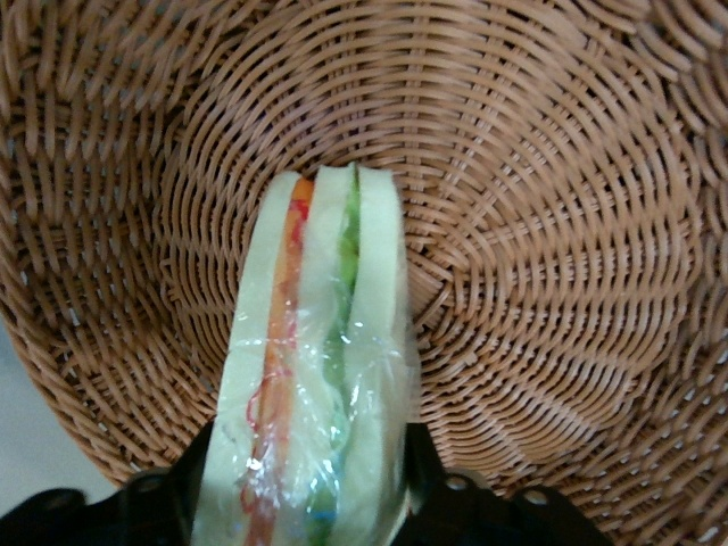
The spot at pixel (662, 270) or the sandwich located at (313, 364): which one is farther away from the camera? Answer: spot at pixel (662, 270)
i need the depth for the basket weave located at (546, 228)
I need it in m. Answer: 0.156
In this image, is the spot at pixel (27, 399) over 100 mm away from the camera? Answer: yes
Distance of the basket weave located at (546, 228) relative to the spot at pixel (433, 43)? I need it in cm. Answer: 7.3
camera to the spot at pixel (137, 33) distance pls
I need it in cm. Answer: 14.1
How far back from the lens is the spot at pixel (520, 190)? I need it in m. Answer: 0.154
